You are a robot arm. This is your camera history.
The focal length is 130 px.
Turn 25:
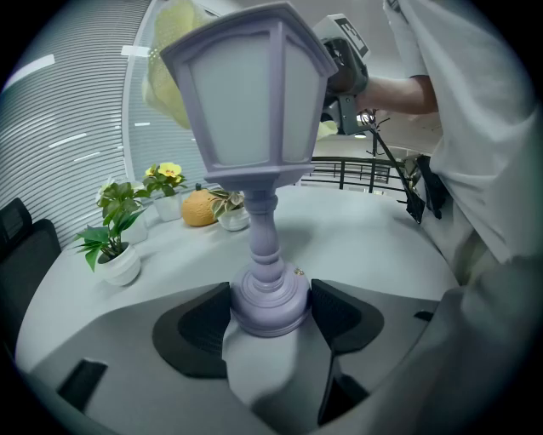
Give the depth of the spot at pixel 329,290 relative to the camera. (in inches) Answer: around 2.6 in
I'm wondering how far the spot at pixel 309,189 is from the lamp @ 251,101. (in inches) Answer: around 21.7 in
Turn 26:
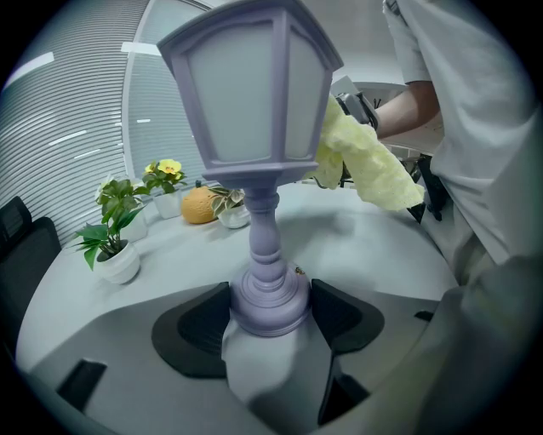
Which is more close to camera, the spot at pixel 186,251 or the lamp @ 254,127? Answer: the lamp @ 254,127
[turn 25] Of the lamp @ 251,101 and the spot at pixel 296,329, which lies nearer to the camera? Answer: the lamp @ 251,101
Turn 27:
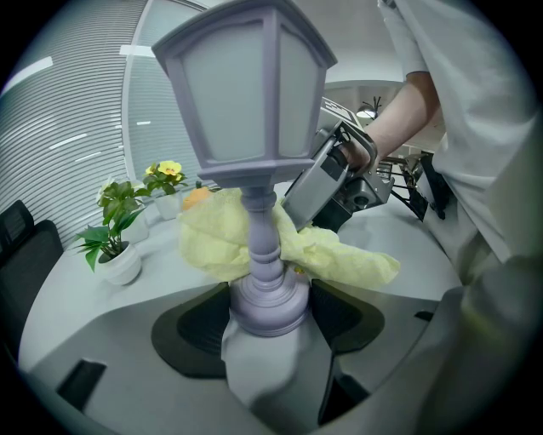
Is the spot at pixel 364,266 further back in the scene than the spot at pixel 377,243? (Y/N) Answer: N
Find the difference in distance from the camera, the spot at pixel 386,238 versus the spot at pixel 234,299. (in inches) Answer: around 3.1 in
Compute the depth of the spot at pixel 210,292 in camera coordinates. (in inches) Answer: around 2.6 in
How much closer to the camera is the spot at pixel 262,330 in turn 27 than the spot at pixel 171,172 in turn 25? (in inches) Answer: 7.6 in
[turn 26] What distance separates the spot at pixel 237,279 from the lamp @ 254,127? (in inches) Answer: around 4.4 in
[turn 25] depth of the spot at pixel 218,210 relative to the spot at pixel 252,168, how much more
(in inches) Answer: around 5.6 in
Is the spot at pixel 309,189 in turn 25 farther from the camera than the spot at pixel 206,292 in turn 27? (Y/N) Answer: Y
